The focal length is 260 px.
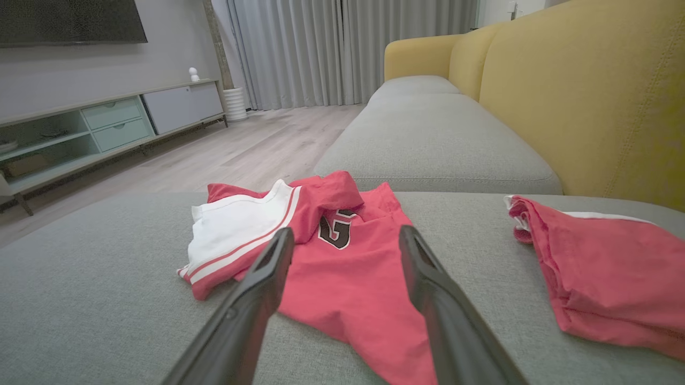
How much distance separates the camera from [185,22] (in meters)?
2.643

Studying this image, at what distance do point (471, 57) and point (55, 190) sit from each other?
276.9 centimetres

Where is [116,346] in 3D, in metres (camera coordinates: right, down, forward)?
(-0.190, 0.111, 0.213)

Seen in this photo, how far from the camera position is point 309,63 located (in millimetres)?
3382

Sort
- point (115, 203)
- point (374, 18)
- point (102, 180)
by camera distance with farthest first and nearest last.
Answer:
point (374, 18)
point (102, 180)
point (115, 203)

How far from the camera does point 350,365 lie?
18.3cm

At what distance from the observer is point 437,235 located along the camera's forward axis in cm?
29.8

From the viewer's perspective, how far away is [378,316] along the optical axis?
0.192 meters

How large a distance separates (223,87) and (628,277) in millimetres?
3615

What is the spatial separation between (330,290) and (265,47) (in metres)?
3.996

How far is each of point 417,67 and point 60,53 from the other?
2733 mm

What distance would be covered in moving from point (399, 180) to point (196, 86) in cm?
262.5

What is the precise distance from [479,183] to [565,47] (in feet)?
1.306

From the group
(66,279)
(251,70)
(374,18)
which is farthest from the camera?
(251,70)

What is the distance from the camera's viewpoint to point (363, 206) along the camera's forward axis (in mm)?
328

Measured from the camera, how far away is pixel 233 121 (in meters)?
3.168

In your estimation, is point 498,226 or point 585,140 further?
point 585,140

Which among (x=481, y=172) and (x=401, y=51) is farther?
(x=401, y=51)

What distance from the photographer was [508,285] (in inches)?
9.00

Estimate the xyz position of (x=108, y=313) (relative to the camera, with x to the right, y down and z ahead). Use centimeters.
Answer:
(-22.4, 9.5, 24.3)

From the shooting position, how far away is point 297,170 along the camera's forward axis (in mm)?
1577

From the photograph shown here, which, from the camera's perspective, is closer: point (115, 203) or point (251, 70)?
point (115, 203)

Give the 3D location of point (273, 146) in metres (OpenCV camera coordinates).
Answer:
(-0.550, -0.533, 2.066)
